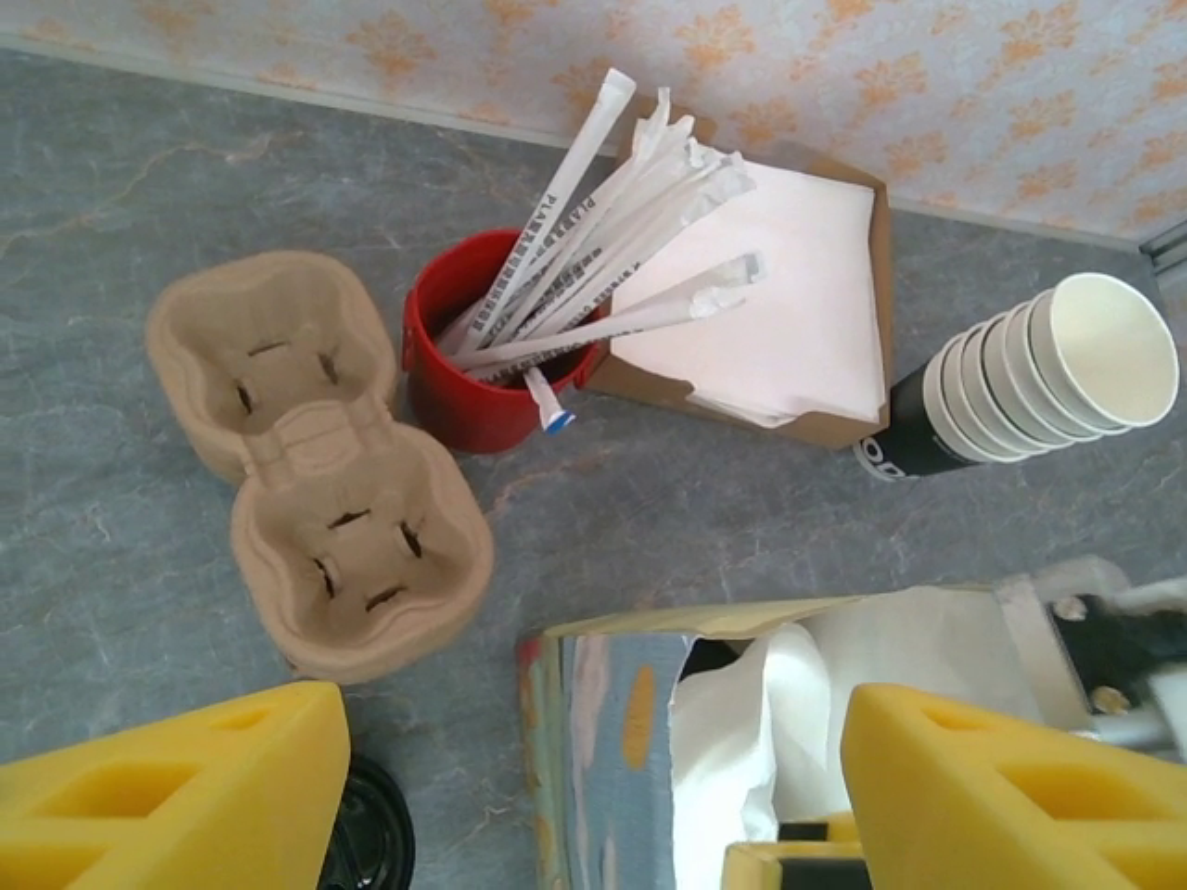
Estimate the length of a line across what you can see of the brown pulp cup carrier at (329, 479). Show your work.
Actual size ≈ 21.8 cm
Opposite edges: (226, 264), (415, 658)
Size in the image = √((415 - 226)² + (658 - 264)²) = 437 px
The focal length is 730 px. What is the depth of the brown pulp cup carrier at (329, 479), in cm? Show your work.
Distance from the camera = focal length × actual size / size in the image = 730 × 21.8 / 437 = 36.4 cm
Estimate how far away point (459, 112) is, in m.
0.56
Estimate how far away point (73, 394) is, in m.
0.41
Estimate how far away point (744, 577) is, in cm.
50.0
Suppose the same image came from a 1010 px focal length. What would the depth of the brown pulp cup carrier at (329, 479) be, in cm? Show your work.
Distance from the camera = focal length × actual size / size in the image = 1010 × 21.8 / 437 = 50.4 cm
